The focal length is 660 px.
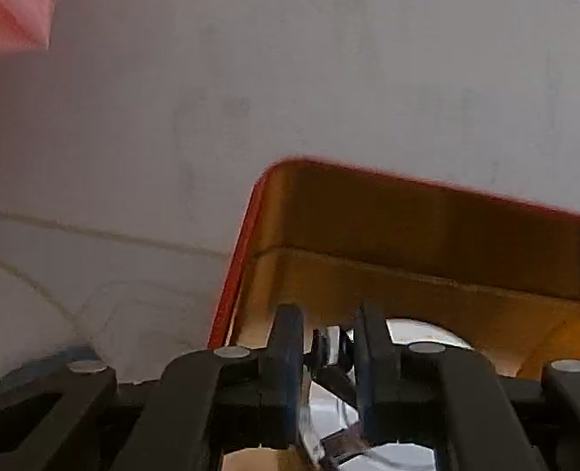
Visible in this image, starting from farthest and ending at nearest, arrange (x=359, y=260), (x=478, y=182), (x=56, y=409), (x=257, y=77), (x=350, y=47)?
(x=350, y=47), (x=257, y=77), (x=478, y=182), (x=359, y=260), (x=56, y=409)

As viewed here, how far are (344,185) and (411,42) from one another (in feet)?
0.667

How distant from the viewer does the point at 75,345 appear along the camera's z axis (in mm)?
241

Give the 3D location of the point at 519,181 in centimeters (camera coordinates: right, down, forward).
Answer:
(12.1, -2.7, 33.3)

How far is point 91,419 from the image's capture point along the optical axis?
8.9cm

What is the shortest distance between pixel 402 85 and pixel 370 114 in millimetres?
37

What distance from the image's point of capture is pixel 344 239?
0.260 metres

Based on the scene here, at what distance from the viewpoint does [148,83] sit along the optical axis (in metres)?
0.342

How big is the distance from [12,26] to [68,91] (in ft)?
0.531

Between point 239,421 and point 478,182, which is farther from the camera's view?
point 478,182

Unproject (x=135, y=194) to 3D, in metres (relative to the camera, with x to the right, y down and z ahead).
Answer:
(-0.070, -0.018, 0.293)

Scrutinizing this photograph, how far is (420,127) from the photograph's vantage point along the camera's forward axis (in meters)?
0.349

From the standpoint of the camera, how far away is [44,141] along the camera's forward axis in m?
0.305

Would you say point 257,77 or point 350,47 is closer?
point 257,77

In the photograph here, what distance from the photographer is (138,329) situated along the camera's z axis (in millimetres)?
249

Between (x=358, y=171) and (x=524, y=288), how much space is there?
3.75 inches

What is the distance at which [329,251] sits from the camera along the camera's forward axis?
10.49 inches

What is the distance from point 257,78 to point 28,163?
5.31 inches

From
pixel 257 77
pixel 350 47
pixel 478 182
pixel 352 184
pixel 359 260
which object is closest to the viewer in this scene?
pixel 352 184

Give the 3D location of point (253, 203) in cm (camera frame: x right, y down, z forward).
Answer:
(-1.2, -1.0, 21.6)

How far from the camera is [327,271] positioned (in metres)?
0.270

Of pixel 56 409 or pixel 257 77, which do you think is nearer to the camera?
pixel 56 409
